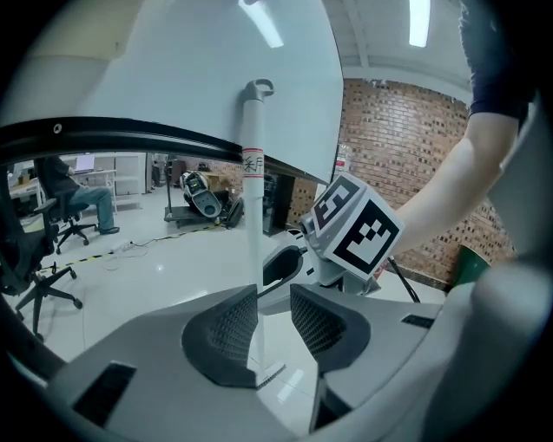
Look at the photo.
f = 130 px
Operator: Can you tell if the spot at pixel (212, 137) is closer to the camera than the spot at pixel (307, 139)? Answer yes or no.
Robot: Yes.
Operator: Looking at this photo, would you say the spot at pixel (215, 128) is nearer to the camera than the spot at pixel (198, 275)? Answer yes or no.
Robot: Yes.
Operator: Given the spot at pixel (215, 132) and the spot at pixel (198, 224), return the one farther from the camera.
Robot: The spot at pixel (198, 224) is farther.
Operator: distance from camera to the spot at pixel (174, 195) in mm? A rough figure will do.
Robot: Approximately 2709 millimeters.
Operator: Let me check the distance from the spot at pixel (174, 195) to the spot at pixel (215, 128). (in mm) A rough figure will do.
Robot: 3610 millimeters or so.
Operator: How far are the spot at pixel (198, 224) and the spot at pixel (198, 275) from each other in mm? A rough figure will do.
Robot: roughly 980 millimeters
